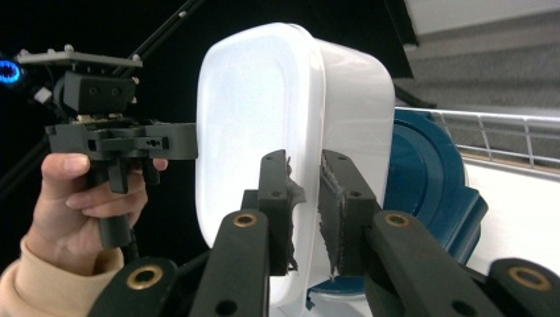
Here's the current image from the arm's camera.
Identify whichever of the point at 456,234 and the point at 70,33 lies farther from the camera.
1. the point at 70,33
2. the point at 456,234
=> 1. the point at 70,33
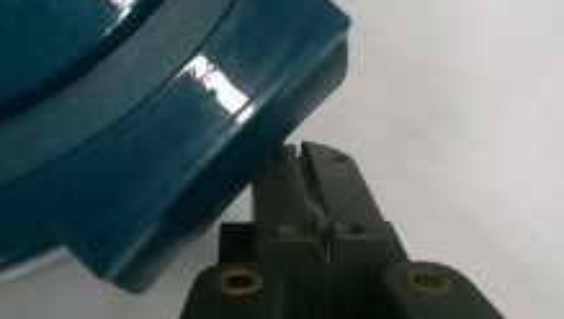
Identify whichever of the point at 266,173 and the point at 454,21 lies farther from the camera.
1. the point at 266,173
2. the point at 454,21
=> 2. the point at 454,21
